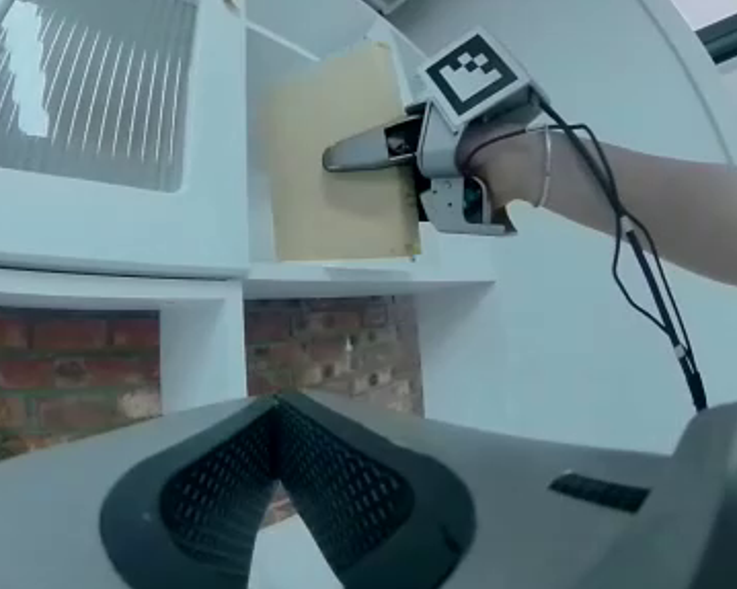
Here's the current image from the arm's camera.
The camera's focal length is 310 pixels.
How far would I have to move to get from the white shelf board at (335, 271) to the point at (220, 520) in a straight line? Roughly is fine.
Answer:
around 28 cm
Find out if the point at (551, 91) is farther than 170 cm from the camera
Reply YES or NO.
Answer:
NO
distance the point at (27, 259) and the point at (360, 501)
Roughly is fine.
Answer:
around 21 cm
